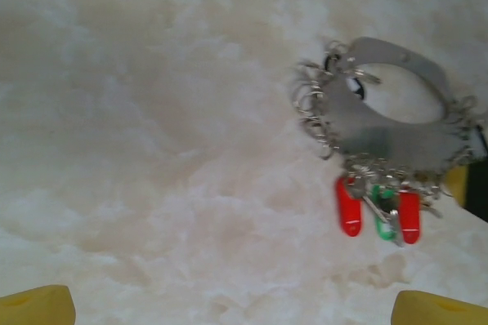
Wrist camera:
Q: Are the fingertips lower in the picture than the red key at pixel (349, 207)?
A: yes
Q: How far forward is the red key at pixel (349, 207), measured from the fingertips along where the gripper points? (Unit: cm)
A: 15.4
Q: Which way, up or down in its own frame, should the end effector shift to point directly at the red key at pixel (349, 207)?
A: down
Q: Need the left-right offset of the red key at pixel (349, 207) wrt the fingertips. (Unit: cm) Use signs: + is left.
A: -9.2
